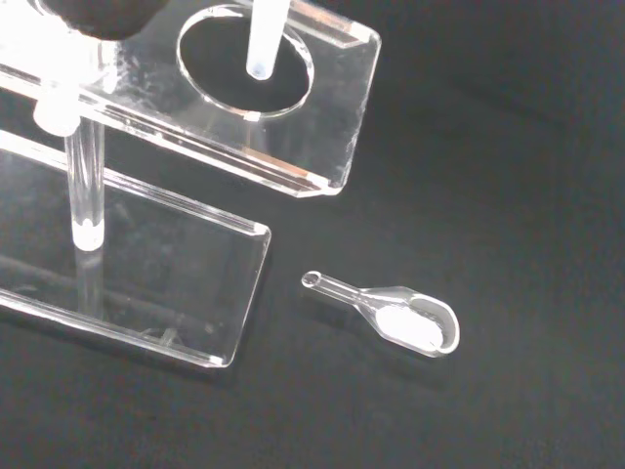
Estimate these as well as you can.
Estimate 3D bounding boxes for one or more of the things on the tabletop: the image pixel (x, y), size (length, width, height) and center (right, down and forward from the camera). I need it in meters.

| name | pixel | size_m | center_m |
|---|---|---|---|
| clear glass weighing funnel | [424, 324] | [0.103, 0.031, 0.016] | [0.044, 0.047, 0.374] |

